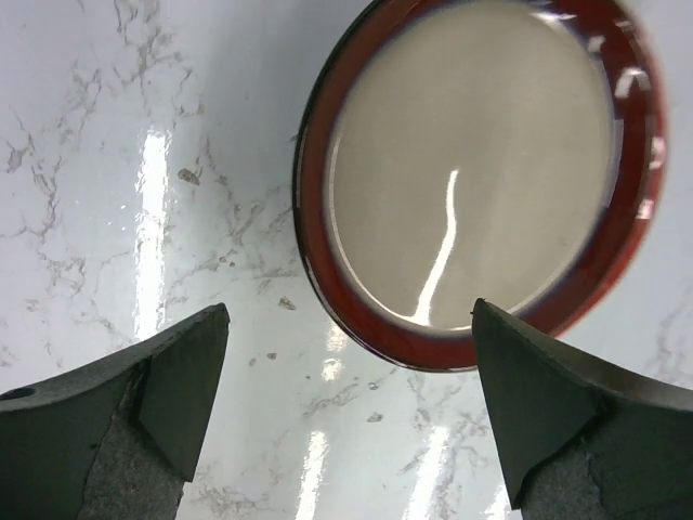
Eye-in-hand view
Work out whether the red-rimmed plate at (475, 164) or the point at (612, 391) is the more distant one.

the red-rimmed plate at (475, 164)

is the camera less than 13 centimeters away from the point at (67, 122)

no

I'm trying to tell which is farther from the camera, the point at (432, 377) or the point at (226, 374).

the point at (432, 377)

Depth of the point at (426, 228) from the viewer?

~23.3 centimeters

the camera and the point at (404, 401) more than 70 centimeters apart?

no

